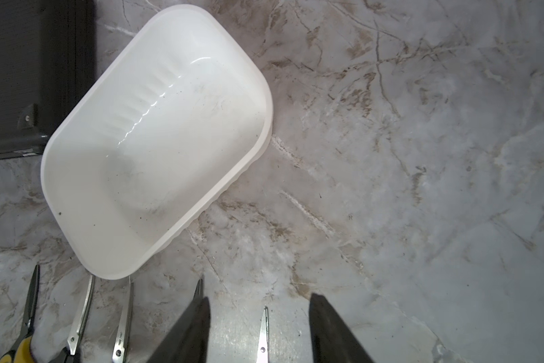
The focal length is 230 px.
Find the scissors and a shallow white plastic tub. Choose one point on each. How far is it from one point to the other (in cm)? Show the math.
Scissors: pixel (67, 360), depth ≈ 29.8 cm
Shallow white plastic tub: pixel (164, 131), depth ≈ 28.6 cm
Difference across the image ≈ 30.7 cm
Depth difference = 29.8 - 28.6 = 1.2 cm
Distance = sqrt(difference across the image^2 + depth difference^2) = sqrt(30.7^2 + 1.2^2) = 30.7 cm
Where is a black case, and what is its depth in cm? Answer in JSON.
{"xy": [18, 51], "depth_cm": 26.5}
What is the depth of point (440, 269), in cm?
21.5
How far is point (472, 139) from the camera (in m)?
0.214
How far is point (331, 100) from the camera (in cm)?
24.4
